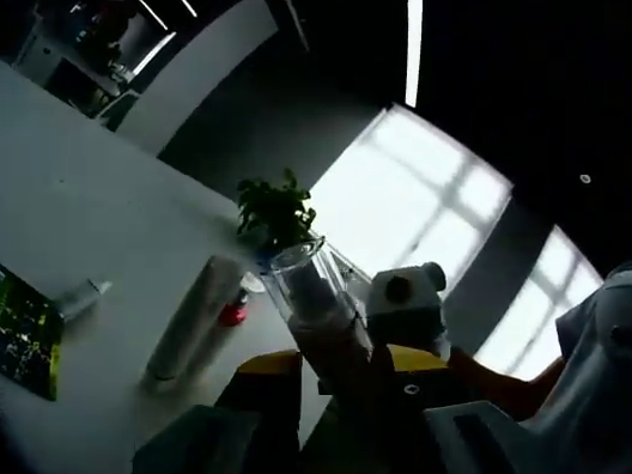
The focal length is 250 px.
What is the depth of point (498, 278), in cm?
221.0
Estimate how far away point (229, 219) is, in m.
1.12
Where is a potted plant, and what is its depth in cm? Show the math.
Location: (273, 211)
Edge pixels: (240, 224), (303, 203)
Size in pixels = √((303 − 240)² + (224 − 203)²) = 66 px
Real size ≈ 28.2 cm
Distance from the camera = focal length × real size ÷ size in pixels = 250 × 28.2 ÷ 66 = 106.8 cm
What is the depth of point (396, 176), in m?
2.60
